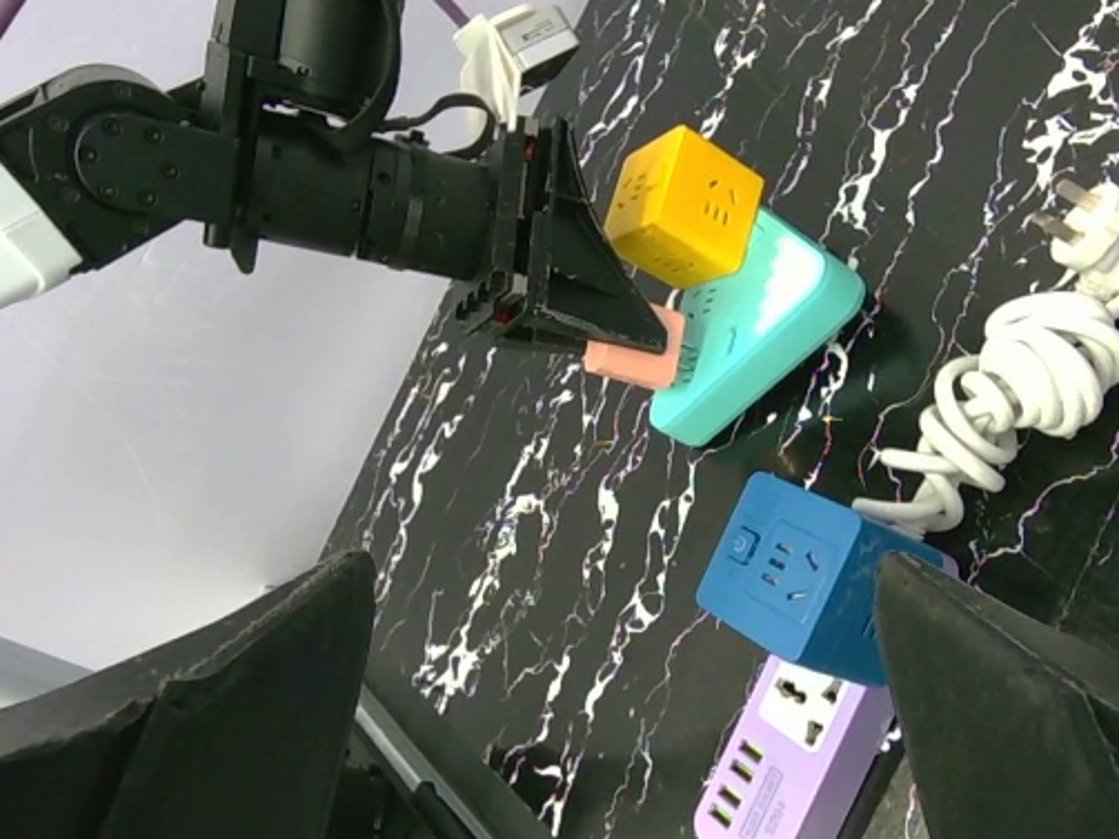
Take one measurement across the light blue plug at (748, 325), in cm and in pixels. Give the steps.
Real span ~ 12.8 cm
Opposite edges: (657, 425), (820, 248)
Span in the image = sqrt((820 - 657)**2 + (425 - 248)**2) = 241 px
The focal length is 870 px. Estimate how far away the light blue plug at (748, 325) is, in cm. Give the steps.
Distance from the camera = focal length * real span / span in the image = 870 * 12.8 / 241 = 46.2 cm
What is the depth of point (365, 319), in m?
0.805
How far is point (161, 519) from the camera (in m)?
0.749
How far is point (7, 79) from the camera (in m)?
0.603
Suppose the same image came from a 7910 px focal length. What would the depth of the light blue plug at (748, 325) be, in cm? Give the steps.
Distance from the camera = focal length * real span / span in the image = 7910 * 12.8 / 241 = 420.1 cm
